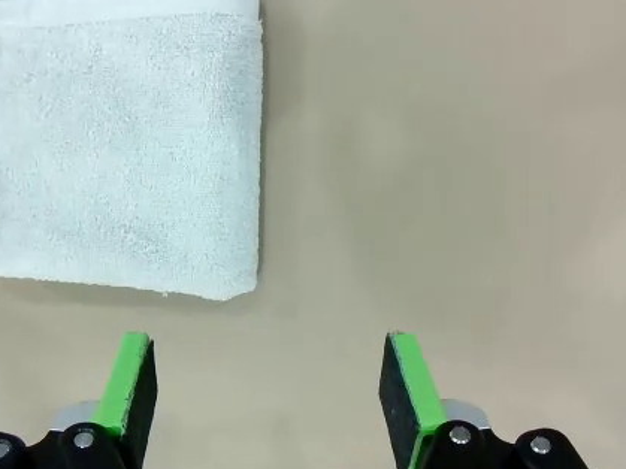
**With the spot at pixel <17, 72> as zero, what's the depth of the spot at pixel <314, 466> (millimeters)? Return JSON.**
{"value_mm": 63}

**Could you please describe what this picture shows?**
A pale, folded towel lies on a plain beige surface, with the two black and green fingers of a gripper visible at the bottom edge.

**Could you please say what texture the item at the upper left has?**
Fluffy, looped terry texture

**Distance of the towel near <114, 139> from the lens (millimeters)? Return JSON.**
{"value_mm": 284}

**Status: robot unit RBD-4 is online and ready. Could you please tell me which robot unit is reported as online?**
The robot unit reported as online is RBD-4.

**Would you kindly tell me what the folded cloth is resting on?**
The folded cloth is resting on a smooth beige surface.

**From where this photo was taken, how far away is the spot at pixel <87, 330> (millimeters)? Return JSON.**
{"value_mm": 318}

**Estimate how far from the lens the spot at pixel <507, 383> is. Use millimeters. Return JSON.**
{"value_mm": 322}

